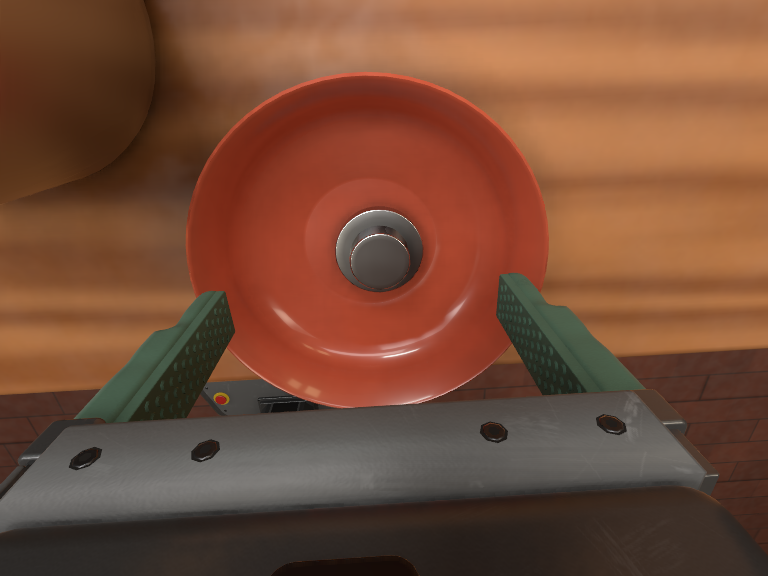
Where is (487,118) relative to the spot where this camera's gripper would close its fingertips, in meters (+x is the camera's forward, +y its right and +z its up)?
(0.013, 0.055, 0.083)

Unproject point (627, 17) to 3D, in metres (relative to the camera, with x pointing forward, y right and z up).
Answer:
(0.209, 0.130, 0.144)

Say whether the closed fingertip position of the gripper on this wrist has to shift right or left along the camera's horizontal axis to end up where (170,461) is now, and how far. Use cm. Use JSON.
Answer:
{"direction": "left", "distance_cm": 2.8}

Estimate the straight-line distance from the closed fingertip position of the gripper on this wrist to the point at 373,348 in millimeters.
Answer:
116

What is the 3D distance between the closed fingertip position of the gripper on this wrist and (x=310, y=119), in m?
0.104

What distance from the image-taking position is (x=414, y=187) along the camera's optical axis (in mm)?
236

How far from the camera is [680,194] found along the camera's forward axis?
0.252 meters

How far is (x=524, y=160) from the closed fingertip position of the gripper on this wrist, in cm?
10.2

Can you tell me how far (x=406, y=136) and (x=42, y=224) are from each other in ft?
0.764

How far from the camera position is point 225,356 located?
294mm

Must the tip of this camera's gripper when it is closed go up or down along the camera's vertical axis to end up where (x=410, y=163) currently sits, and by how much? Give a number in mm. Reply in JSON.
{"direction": "up", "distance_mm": 78}

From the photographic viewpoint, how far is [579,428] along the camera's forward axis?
6.8cm

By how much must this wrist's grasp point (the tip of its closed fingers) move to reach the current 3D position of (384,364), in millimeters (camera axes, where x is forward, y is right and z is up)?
(106, 8, -46)

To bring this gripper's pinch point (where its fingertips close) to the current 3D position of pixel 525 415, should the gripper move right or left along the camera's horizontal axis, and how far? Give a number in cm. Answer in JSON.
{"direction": "right", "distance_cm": 3.4}

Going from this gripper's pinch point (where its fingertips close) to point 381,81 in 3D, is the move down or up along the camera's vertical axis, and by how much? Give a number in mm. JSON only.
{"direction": "up", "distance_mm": 96}

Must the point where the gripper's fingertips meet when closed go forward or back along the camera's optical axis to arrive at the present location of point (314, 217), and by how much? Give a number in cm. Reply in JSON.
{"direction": "forward", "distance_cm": 8.0}

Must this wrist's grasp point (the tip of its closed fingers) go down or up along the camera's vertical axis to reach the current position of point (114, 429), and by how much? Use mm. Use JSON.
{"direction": "down", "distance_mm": 20}

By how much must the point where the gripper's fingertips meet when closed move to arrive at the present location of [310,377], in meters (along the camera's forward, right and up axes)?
(0.089, -0.039, -0.051)

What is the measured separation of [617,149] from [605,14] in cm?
7.2

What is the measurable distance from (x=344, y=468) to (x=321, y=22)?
8.72 inches
